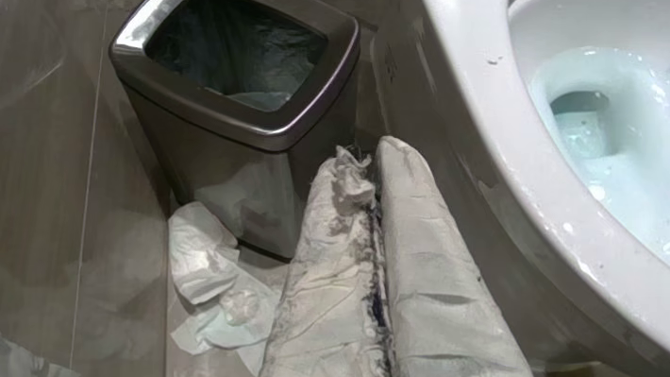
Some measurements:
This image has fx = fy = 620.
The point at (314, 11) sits 27.5 inches from the camera.
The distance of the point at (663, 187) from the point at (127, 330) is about 22.7 inches.
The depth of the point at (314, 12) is 27.5 inches.
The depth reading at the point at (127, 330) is 26.1 inches.
